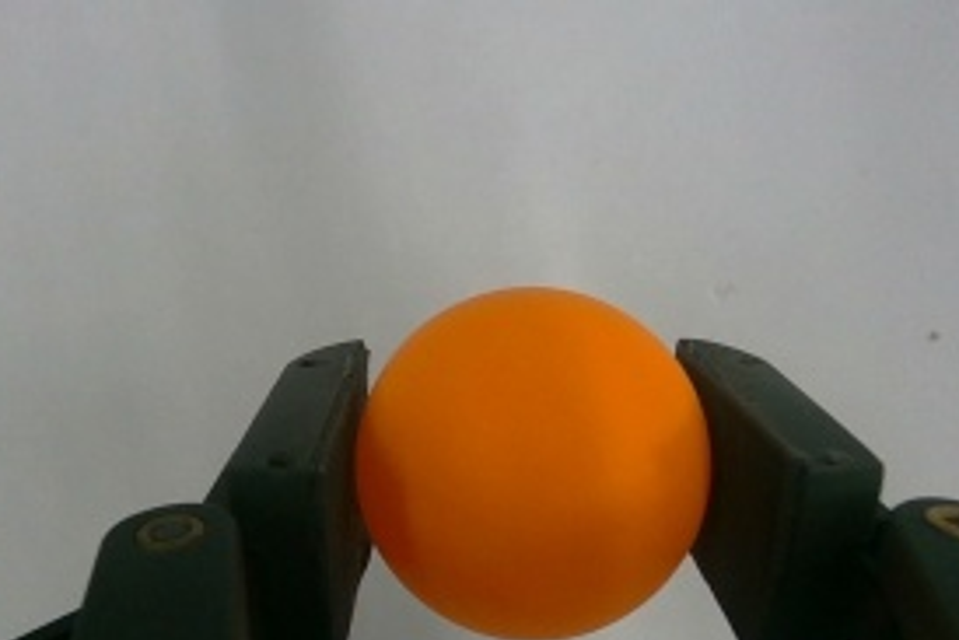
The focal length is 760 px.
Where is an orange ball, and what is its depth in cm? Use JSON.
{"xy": [533, 449], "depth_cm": 8.4}
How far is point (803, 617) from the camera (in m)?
0.080
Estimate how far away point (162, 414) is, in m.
0.182
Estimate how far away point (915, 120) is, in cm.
17.6
